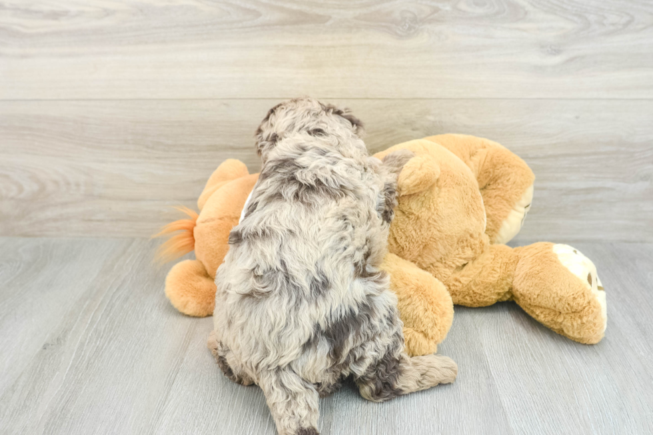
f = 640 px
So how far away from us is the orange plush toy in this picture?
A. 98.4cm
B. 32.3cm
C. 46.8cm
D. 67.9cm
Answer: D
